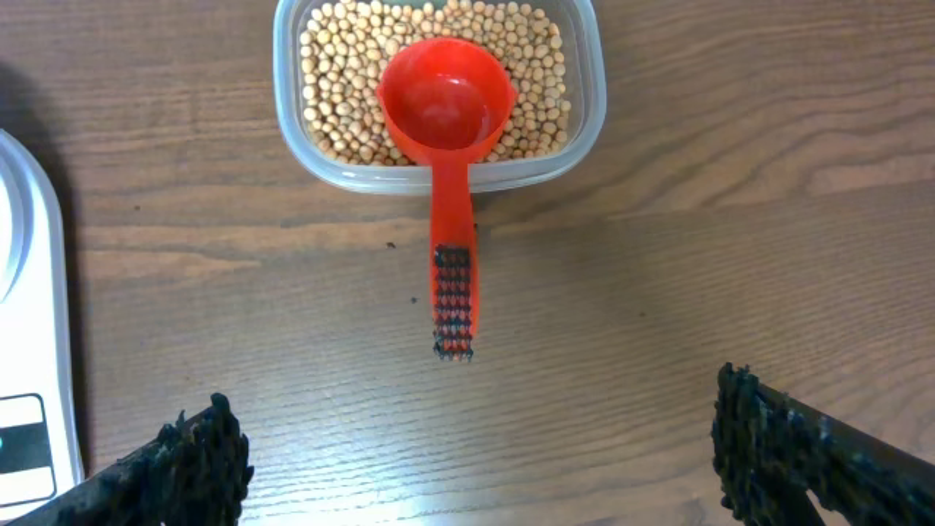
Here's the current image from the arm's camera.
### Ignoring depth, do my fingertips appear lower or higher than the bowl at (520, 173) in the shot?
lower

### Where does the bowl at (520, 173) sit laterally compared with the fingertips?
right 2.7 cm

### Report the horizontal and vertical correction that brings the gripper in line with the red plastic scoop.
left 1.0 cm, up 4.8 cm

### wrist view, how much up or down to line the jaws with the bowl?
up 1.5 cm

